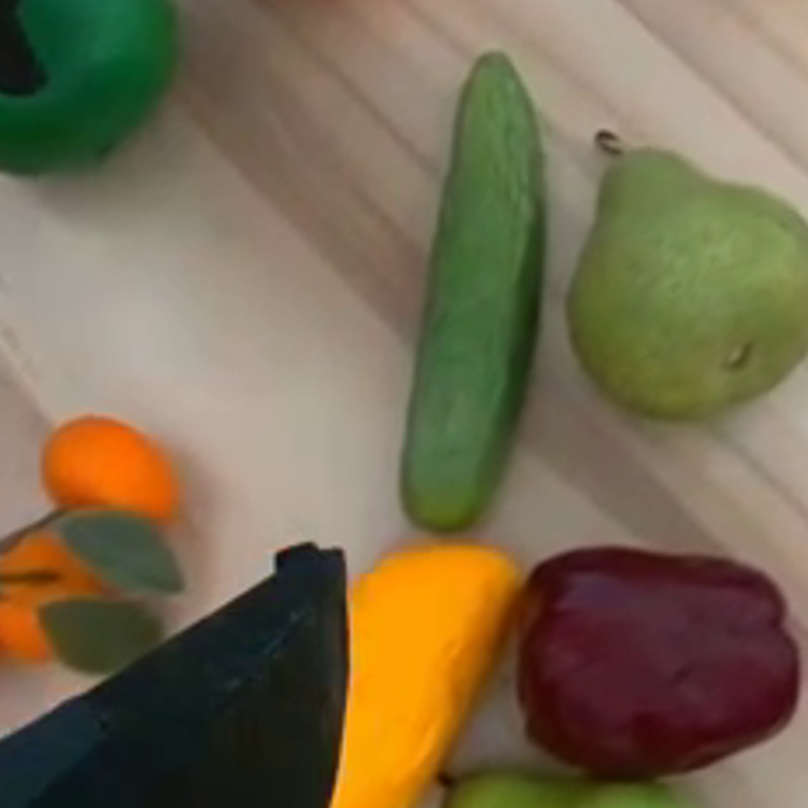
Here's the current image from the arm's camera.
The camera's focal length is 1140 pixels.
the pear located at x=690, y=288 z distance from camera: 32.6 centimeters
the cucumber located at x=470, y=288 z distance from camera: 36.8 centimeters
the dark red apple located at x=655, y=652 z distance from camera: 31.7 centimeters
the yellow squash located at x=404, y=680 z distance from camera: 33.0 centimeters
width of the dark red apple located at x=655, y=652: 8.0 centimeters
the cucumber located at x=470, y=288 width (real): 3.9 centimeters
